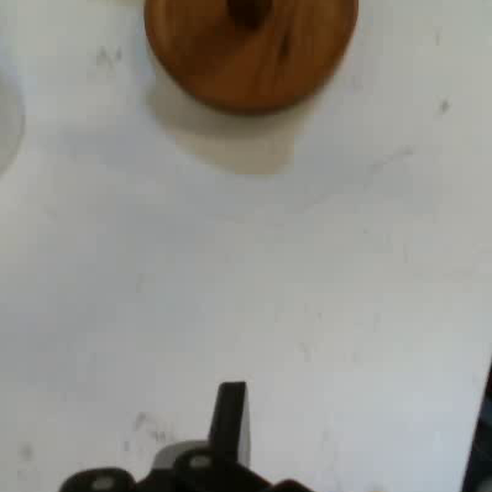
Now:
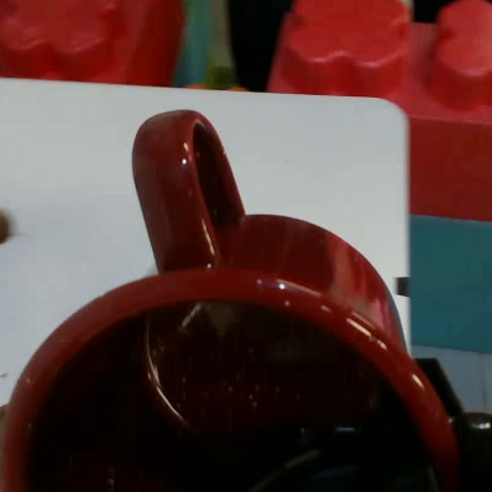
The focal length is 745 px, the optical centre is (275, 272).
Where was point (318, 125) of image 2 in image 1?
out of view
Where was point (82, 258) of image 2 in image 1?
out of view
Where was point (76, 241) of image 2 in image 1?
out of view
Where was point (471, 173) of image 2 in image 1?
out of view
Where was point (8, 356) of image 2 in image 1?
out of view
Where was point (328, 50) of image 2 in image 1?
out of view
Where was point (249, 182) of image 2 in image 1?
out of view
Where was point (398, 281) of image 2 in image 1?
out of view
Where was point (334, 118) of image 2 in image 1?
out of view
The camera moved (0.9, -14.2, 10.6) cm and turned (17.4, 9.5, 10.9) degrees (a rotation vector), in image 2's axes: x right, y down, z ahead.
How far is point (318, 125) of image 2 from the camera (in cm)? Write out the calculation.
In image 1: out of view, so can't triangulate
Depth by eye ≈ 62.7 cm
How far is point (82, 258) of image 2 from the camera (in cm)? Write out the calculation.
In image 1: out of view, so can't triangulate
Depth by eye ≈ 55.2 cm
